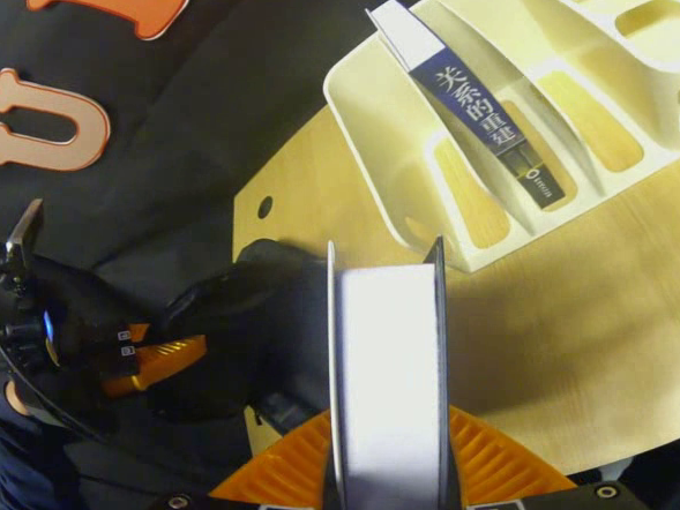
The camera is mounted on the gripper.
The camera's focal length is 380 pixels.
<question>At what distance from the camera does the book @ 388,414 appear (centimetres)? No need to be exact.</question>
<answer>~10 cm</answer>
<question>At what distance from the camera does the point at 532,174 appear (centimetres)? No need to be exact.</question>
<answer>~29 cm</answer>
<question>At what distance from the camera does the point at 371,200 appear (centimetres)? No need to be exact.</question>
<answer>~56 cm</answer>
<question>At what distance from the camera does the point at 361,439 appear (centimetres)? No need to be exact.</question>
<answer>~10 cm</answer>
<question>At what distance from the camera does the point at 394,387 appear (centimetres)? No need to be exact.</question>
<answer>~11 cm</answer>
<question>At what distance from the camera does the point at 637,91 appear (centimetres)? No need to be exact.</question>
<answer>~22 cm</answer>
